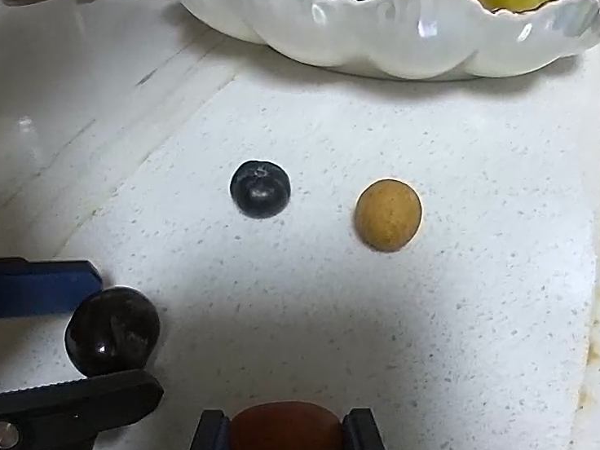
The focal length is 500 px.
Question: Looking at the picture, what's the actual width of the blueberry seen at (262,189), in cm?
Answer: The real width of the blueberry seen at (262,189) is roughly 2.2 centimetres.

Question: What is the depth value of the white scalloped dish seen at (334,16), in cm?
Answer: The white scalloped dish seen at (334,16) has a depth from the camera of 17.0 centimetres.

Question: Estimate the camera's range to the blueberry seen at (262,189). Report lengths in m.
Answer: Looking through the camera, the blueberry seen at (262,189) is about 0.174 metres away.

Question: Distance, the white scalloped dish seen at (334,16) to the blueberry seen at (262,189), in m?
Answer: A straight line from the white scalloped dish seen at (334,16) to the blueberry seen at (262,189) would be 0.073 metres long.

